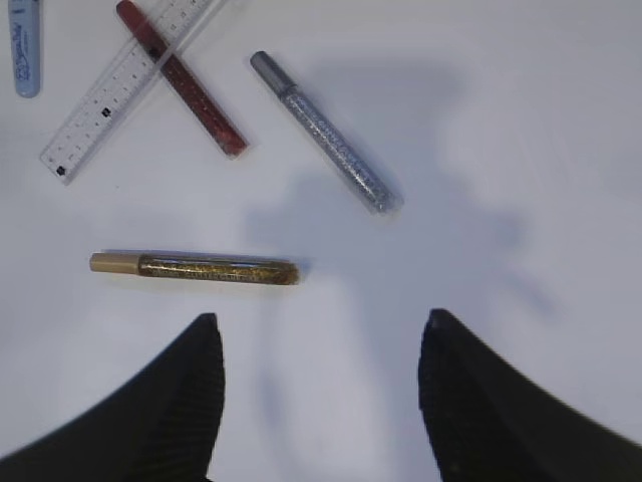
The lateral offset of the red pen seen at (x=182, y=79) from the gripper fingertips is 8.2 centimeters to the left.
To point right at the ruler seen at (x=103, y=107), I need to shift 13.5 centimeters to the left and 0.7 centimeters up.
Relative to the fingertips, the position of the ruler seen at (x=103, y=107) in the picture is higher.
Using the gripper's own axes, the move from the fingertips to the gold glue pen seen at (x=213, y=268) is 6.1 centimeters to the left, 7.5 centimeters down and 16.1 centimeters forward.
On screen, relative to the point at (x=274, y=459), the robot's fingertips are higher.
